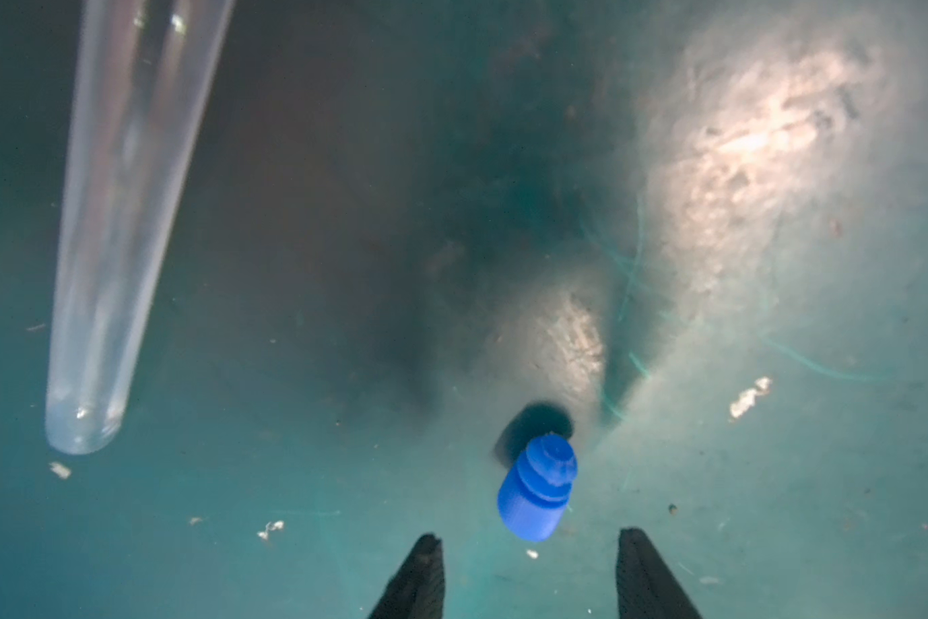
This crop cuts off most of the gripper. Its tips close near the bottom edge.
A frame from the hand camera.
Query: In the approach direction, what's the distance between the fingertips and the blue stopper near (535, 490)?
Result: 9 mm
